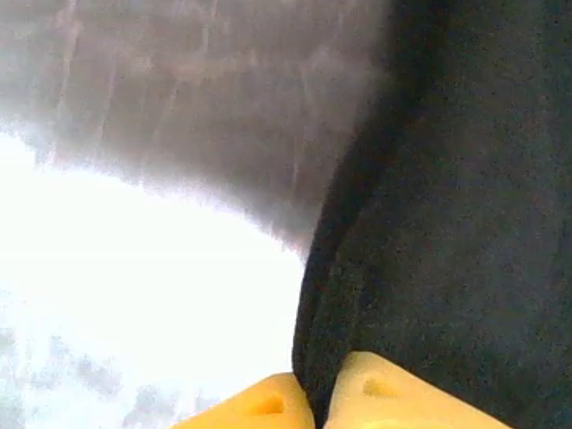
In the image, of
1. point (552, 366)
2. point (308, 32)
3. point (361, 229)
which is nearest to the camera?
point (308, 32)

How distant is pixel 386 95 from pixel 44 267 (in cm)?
7.3

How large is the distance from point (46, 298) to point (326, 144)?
6.2 cm

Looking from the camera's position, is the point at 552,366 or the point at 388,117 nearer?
the point at 388,117

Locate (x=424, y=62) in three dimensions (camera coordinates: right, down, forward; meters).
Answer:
(0.027, -0.029, 0.116)

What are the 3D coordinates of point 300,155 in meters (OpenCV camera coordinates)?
(0.003, -0.012, 0.120)

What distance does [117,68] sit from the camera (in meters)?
0.105

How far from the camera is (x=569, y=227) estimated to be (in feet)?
0.452

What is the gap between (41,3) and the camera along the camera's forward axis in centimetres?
9.7

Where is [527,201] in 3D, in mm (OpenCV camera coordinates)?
(52, -3, 132)

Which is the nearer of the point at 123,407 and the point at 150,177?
the point at 150,177

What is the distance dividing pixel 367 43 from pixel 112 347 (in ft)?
0.265

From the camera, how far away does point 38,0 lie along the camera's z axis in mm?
97

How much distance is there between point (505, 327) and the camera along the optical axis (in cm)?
14.6

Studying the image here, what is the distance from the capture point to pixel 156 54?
10.5cm

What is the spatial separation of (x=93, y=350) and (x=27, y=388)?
0.016 meters

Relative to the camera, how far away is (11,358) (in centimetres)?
12.9

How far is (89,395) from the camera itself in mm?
137

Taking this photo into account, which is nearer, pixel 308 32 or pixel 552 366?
pixel 308 32

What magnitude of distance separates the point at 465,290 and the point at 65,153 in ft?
0.291

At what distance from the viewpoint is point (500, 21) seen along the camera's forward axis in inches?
4.47

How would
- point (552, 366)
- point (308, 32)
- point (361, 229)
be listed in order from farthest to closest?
point (552, 366) → point (361, 229) → point (308, 32)

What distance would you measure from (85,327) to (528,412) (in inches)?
4.34
